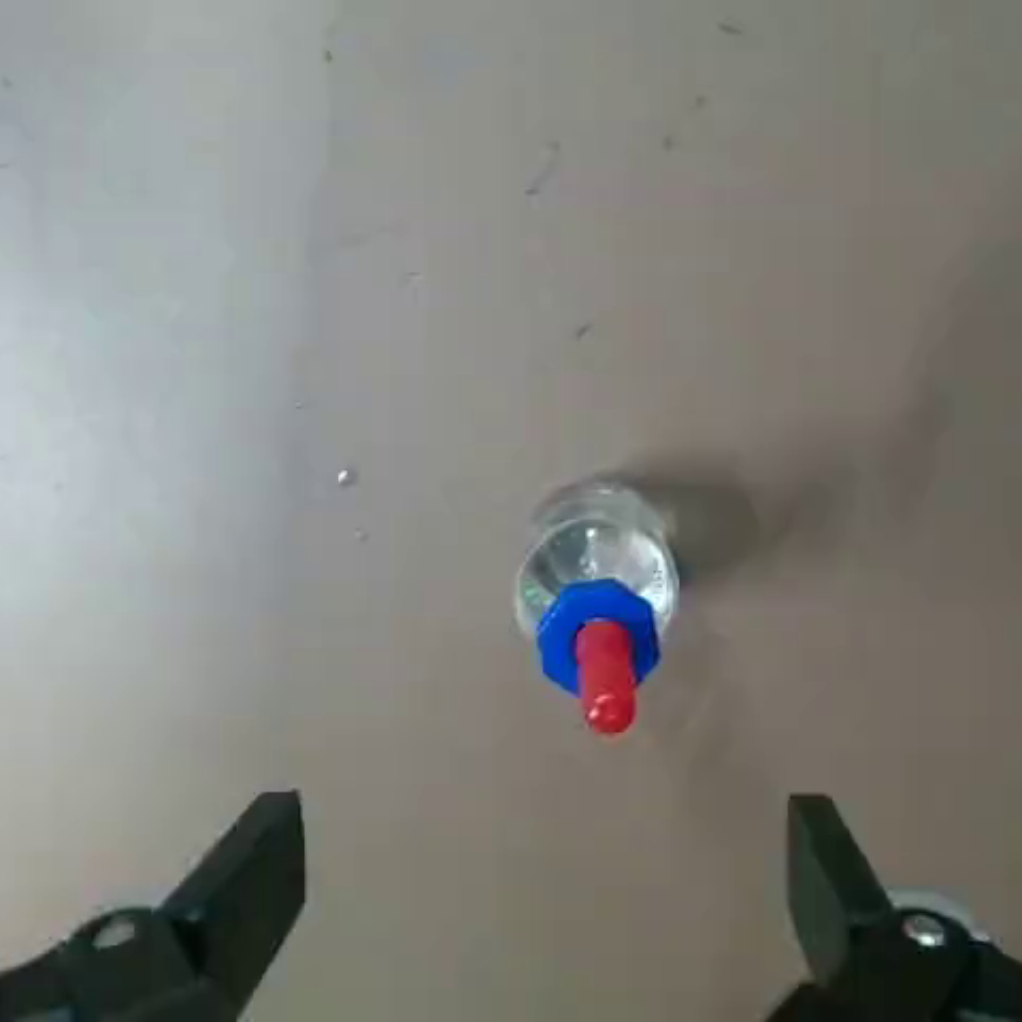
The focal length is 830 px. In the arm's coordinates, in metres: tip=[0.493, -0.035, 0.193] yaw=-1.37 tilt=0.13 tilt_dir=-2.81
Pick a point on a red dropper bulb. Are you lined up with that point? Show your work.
Red dropper bulb: at (605, 661)
Spot straight below the gripper: (562, 635)
Offset right in the image ≈ 0.011 m
Offset up in the image ≈ 0.001 m
Image right, in the arm's axes = (cos(yaw), sin(yaw)) = (cos(-1.37), sin(-1.37)) = (0.199, -0.980)
Image up, in the arm's axes = (-sin(yaw), cos(yaw)) = (0.980, 0.199)
Move = offset right · image right + offset up · image up = 0.011 · (0.199, -0.980) + 0.001 · (0.980, 0.199) = (0.003, -0.011) m
Target = tip + move = (0.493, -0.035) + (0.003, -0.011) = (0.496, -0.046) m
Length of the move = √(0.003² + (-0.011)²) = 0.011 m
Lined up (within 0.02 m)? 0.011 < 0.02, so yes
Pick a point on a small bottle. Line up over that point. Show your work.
Small bottle: at (597, 590)
Spot straight below the gripper: (562, 635)
Offset right in the image ≈ 0.010 m
Offset up in the image ≈ 0.012 m
Image right, in the arm's axes = (cos(yaw), sin(yaw)) = (cos(-1.37), sin(-1.37)) = (0.199, -0.980)
Image up, in the arm's axes = (-sin(yaw), cos(yaw)) = (0.980, 0.199)
Move = offset right · image right + offset up · image up = 0.010 · (0.199, -0.980) + 0.012 · (0.980, 0.199) = (0.014, -0.007) m
Target = tip + move = (0.493, -0.035) + (0.014, -0.007) = (0.507, -0.042) m
Length of the move = √(0.014² + (-0.007)²) = 0.016 m
Lined up to begin with (within 0.02 m)? 0.016 < 0.02, so yes
